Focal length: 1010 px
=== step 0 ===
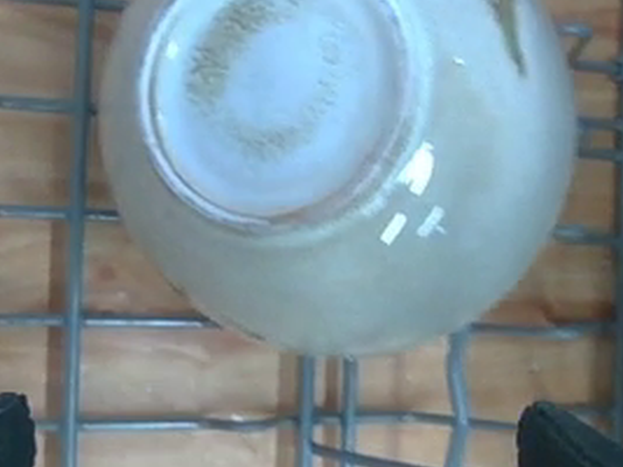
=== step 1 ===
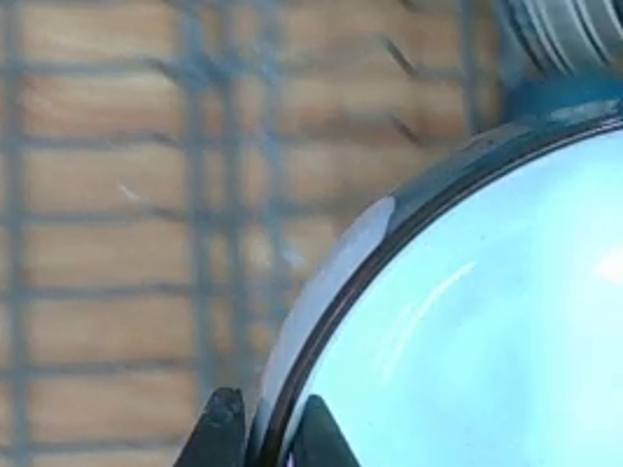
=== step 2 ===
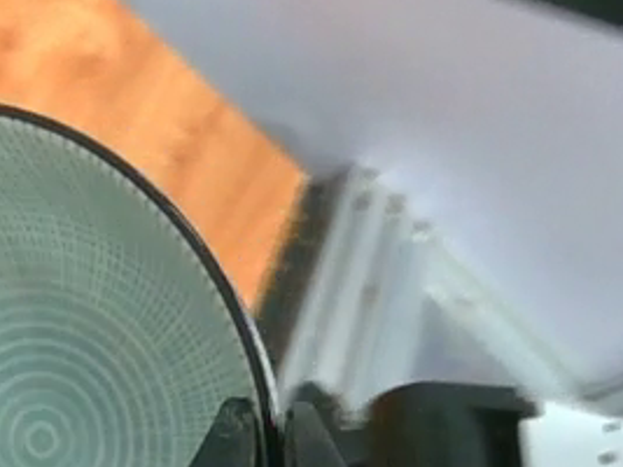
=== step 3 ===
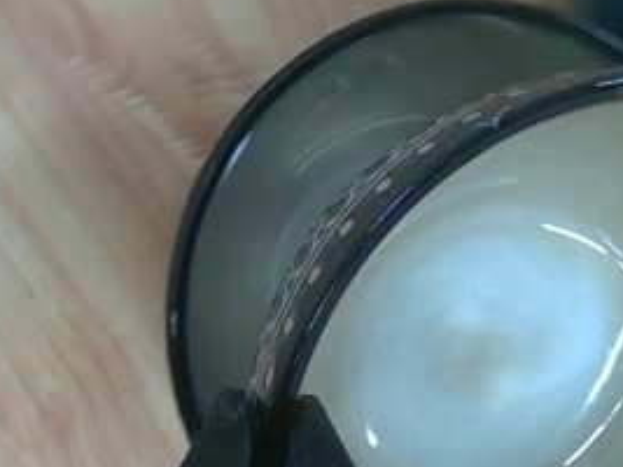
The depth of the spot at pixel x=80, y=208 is 0.24 meters.
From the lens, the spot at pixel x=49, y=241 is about 0.24 meters away.
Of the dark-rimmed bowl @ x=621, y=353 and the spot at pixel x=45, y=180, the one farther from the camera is the spot at pixel x=45, y=180.
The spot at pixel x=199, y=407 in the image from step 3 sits 0.19 meters from the camera.
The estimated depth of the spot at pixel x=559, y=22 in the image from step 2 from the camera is 0.65 meters.
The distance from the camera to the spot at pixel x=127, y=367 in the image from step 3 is 0.25 meters.
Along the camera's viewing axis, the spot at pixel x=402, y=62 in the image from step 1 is 0.42 meters out.
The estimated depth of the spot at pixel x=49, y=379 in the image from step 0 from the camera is 0.27 meters.
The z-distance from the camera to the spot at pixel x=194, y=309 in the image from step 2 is 0.15 meters.
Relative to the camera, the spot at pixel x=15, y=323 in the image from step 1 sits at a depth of 0.38 meters.
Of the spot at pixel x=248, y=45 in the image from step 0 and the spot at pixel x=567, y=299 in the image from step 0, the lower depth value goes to the spot at pixel x=248, y=45 in the image from step 0.
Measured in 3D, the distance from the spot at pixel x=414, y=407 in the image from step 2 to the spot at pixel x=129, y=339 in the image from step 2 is 0.29 meters.
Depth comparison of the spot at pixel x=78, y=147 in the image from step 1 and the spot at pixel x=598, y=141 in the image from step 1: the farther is the spot at pixel x=78, y=147 in the image from step 1.
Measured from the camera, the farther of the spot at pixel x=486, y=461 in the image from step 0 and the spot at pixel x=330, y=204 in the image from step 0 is the spot at pixel x=486, y=461 in the image from step 0.
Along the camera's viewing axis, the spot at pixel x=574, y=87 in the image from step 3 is 0.14 meters out.
